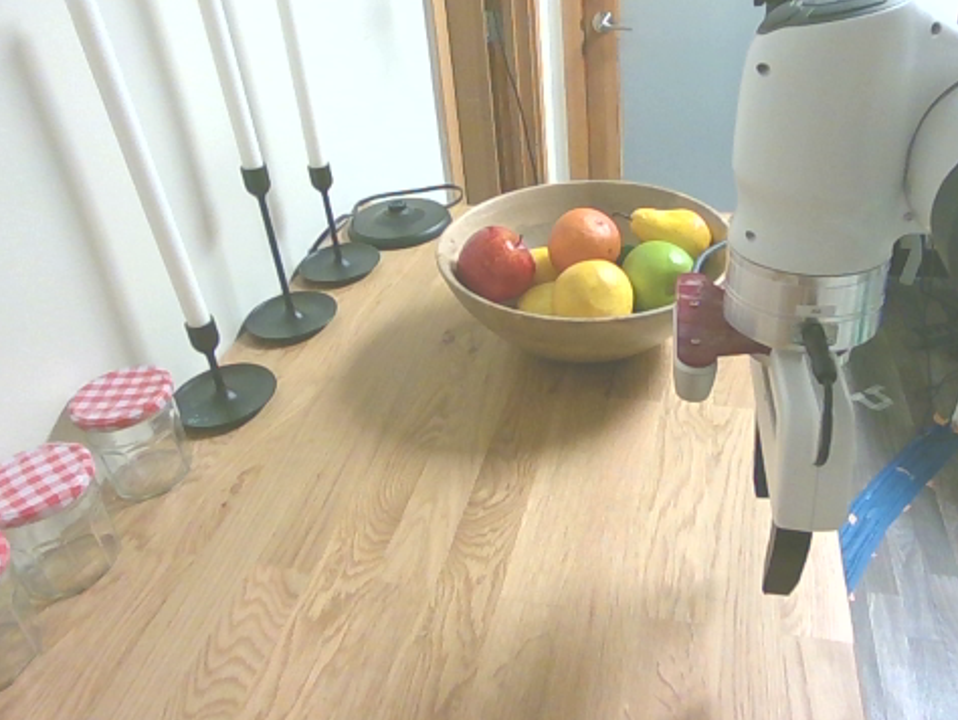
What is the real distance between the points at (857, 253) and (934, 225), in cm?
4.0
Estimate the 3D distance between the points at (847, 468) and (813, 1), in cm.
22.6
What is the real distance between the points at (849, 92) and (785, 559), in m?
0.277
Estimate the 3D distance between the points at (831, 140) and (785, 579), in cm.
27.6
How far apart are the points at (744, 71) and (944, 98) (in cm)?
9.4
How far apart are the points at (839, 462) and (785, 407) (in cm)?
3.6
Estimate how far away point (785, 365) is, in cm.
41.5
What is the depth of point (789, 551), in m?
0.469
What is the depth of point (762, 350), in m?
0.448
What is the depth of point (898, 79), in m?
0.362
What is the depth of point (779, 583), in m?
0.490
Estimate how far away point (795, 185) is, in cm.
38.4
